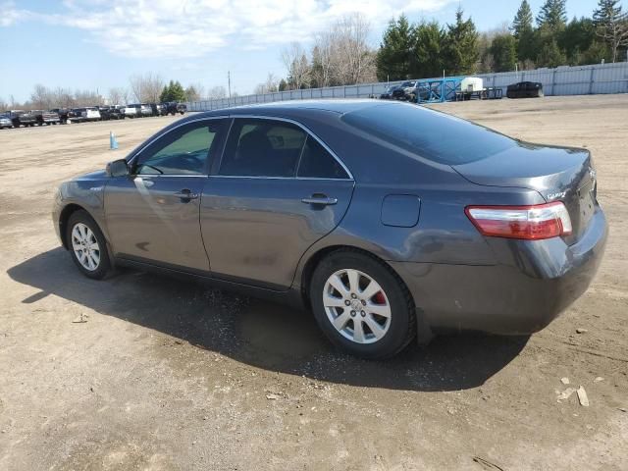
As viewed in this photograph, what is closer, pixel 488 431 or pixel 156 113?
pixel 488 431

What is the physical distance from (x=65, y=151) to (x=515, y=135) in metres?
16.9

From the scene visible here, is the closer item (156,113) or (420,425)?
(420,425)

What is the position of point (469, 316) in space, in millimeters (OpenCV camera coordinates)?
(898, 467, 3074)

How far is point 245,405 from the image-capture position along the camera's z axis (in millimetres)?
3213

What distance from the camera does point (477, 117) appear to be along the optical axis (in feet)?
87.0

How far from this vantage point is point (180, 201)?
428cm

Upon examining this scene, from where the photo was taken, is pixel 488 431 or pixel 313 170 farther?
pixel 313 170

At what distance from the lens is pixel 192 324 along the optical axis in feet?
14.3

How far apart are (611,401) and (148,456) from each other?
101 inches

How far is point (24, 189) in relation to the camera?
470 inches

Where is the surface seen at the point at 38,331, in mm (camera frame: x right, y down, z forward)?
(-2298, 799, 4445)

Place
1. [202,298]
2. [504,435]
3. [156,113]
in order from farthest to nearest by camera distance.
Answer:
[156,113]
[202,298]
[504,435]

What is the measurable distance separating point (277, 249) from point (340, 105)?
3.94ft

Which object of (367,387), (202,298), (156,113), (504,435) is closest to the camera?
(504,435)

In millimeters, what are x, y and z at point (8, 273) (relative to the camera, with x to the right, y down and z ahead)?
(-3438, 425, 5988)

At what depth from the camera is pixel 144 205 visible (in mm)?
4590

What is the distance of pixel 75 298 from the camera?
5.07 meters

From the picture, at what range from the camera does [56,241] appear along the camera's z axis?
23.4 feet

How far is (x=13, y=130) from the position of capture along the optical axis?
47688 mm

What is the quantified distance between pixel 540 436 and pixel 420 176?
1.54m

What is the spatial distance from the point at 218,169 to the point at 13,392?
2.09 metres

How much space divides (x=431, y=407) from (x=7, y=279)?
4.88 meters
